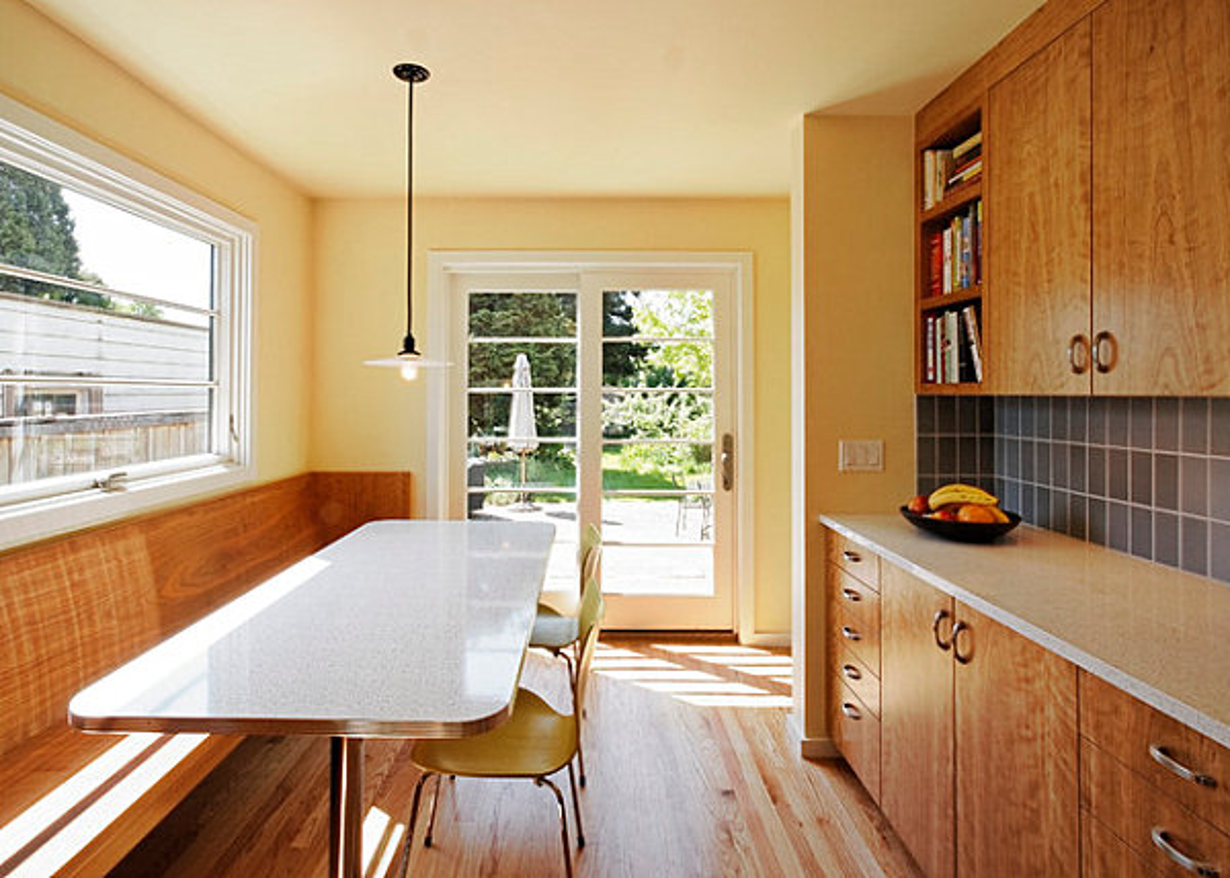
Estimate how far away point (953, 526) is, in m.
2.064
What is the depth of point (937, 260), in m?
2.557
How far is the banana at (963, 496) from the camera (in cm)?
219.1
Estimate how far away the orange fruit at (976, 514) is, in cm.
207.5
